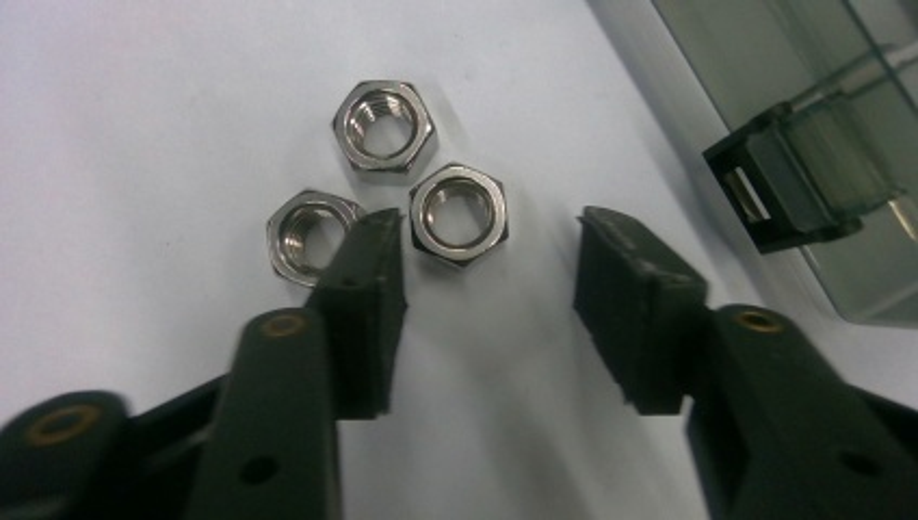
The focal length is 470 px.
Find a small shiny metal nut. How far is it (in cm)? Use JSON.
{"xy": [315, 206], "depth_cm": 10.3}
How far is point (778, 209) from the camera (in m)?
0.093
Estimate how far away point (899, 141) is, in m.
0.072
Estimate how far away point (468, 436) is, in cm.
10.8
